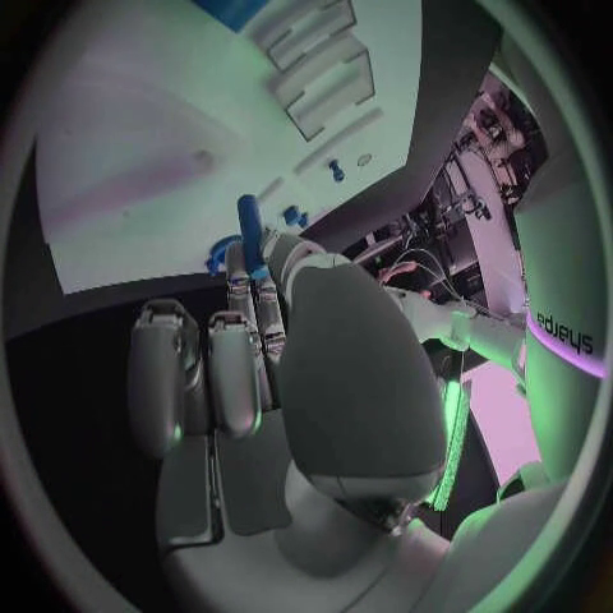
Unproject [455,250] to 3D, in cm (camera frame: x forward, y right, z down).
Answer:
(109.1, 128.8, -37.0)

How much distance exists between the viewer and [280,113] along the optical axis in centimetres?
10.4

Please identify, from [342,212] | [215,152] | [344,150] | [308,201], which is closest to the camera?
[215,152]

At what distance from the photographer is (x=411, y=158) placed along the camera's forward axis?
23.5 centimetres

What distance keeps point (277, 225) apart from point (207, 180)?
0.151m

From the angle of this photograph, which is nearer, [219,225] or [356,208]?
[219,225]

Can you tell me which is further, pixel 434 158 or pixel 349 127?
pixel 434 158

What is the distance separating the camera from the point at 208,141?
0.317 feet

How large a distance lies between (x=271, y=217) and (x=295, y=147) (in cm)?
11.0

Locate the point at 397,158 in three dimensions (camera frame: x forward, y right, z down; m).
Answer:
(0.221, 0.157, -0.195)

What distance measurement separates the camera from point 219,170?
0.127m

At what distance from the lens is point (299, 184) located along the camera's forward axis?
200 millimetres

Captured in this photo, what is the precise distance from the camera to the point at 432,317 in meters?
0.364

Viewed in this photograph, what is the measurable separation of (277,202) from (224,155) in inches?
4.17

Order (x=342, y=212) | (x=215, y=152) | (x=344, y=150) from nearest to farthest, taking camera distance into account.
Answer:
(x=215, y=152), (x=344, y=150), (x=342, y=212)

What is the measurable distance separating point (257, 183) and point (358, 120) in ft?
0.397

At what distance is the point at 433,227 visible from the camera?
0.562 meters

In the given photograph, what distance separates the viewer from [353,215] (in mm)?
400

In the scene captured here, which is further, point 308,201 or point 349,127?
point 308,201

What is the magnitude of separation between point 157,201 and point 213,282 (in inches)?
12.43

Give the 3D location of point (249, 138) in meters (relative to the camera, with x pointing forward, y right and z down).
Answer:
(0.114, -0.044, -0.111)

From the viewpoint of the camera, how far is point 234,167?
0.440 ft

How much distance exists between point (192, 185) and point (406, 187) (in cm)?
46.3
